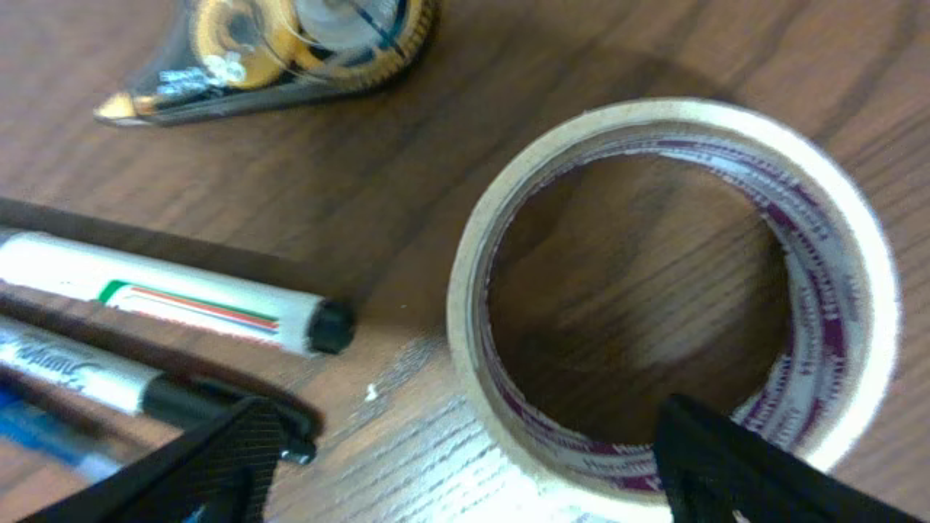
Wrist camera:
Question: Please report the distance between the fingertips and the blue pen. Give it in cm.
Answer: 13.6 cm

